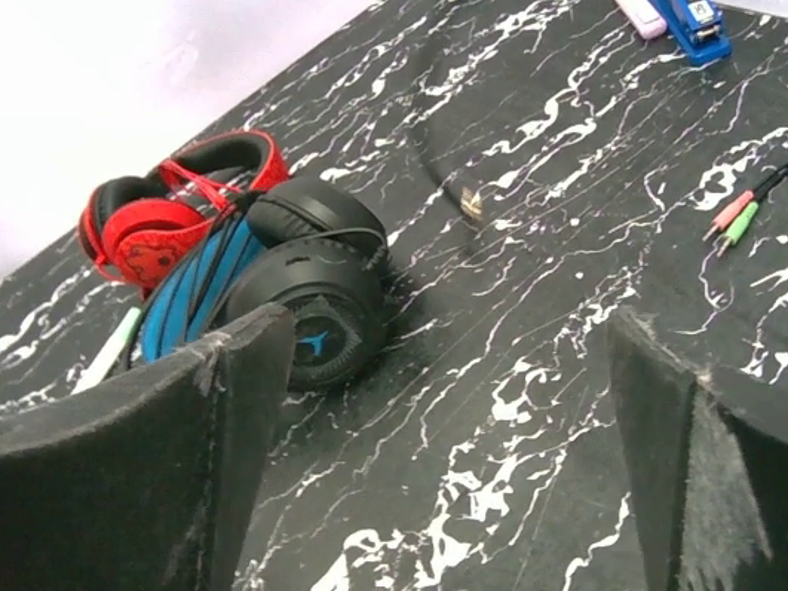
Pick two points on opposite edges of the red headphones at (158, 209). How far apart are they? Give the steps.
Actual span ≈ 18.8 cm
Endpoints: (95, 262), (255, 131)
Apparent span = √((255 − 95)² + (262 − 131)²) = 207 px
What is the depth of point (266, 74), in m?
0.82
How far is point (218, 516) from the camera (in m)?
0.11
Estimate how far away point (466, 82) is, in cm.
63.0
